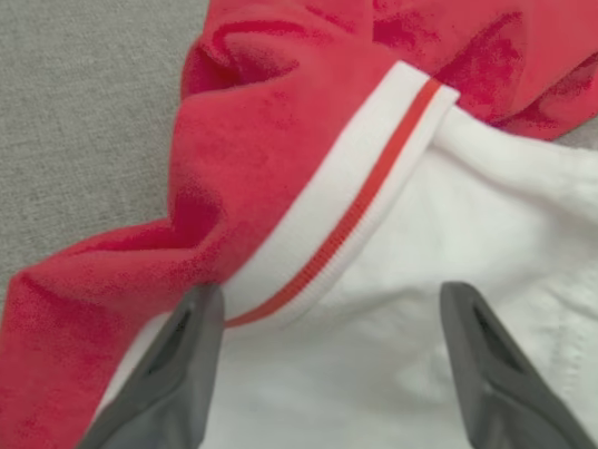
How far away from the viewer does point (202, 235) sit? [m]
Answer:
approx. 0.118 m
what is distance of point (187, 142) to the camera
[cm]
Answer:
approx. 11.4 cm
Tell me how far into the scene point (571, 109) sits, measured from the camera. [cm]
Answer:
approx. 23.9 cm
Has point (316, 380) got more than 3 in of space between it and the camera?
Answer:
yep
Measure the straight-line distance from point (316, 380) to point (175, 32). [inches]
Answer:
approx. 7.2 in
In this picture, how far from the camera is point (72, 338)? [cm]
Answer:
approx. 13.0 cm
